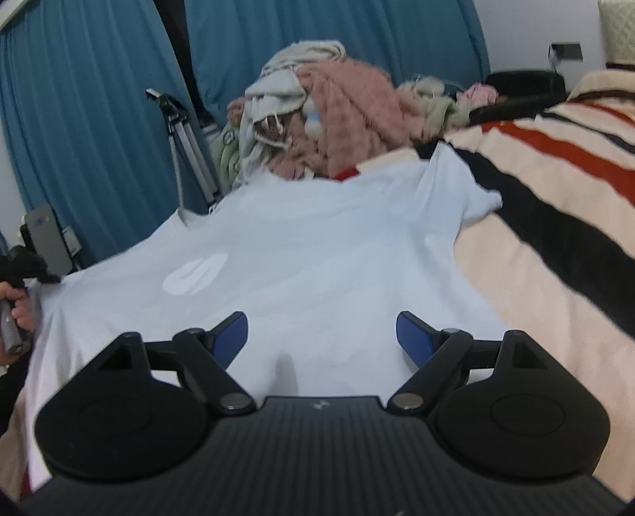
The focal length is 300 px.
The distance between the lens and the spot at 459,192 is 13.5 in.
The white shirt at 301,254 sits 12.6 in from the camera.
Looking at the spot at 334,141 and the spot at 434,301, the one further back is the spot at 334,141.
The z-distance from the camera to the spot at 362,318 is 8.6 in.
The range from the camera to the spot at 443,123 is 39.7 in.
